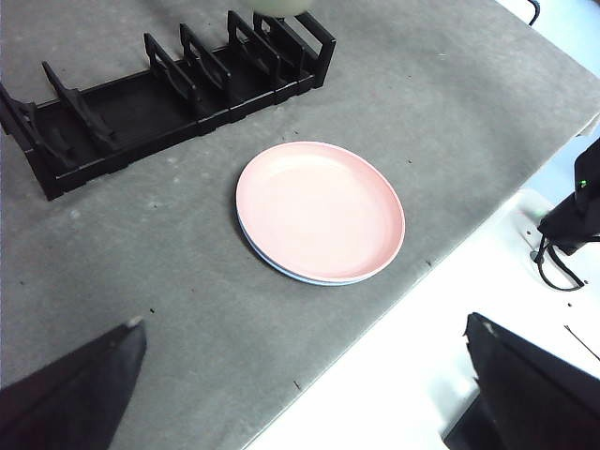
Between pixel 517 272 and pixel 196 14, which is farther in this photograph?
pixel 196 14

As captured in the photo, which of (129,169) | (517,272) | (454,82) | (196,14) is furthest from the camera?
(454,82)

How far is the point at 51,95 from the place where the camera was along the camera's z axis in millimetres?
529

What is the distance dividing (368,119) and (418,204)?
0.512 feet

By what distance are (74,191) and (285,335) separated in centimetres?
27.8

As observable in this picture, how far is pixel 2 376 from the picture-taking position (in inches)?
14.36

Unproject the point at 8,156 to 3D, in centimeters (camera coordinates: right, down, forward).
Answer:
(-33.1, -7.7, 47.3)

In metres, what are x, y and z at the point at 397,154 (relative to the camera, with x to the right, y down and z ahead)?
(0.130, -0.102, 0.611)

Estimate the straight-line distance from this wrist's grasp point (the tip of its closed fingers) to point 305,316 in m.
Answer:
0.337

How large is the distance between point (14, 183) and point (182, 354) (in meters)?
0.263

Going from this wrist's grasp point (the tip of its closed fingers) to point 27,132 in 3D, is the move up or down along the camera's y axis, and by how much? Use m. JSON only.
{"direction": "up", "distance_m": 0.117}

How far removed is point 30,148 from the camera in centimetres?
39.6

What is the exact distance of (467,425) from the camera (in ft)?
1.424

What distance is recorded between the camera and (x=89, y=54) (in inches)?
22.72

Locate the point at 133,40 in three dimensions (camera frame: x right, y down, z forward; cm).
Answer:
(-24.7, -26.3, 60.9)

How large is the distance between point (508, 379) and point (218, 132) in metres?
0.511

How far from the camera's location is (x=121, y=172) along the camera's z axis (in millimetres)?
494

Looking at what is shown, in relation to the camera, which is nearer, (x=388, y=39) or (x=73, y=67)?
(x=73, y=67)

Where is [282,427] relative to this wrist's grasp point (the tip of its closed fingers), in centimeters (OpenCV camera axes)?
(-2.4, 15.9, 27.4)

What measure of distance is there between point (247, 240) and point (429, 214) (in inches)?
9.70

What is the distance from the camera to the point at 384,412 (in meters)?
0.425

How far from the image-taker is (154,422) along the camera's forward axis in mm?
373

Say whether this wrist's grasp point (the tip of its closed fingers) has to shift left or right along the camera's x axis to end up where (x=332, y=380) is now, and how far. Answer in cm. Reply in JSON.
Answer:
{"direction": "right", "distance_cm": 2.4}

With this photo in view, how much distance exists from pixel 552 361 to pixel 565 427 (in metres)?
0.015

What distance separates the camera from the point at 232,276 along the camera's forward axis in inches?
18.08

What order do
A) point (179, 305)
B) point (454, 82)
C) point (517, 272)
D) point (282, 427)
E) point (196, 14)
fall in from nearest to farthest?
point (282, 427), point (179, 305), point (517, 272), point (196, 14), point (454, 82)
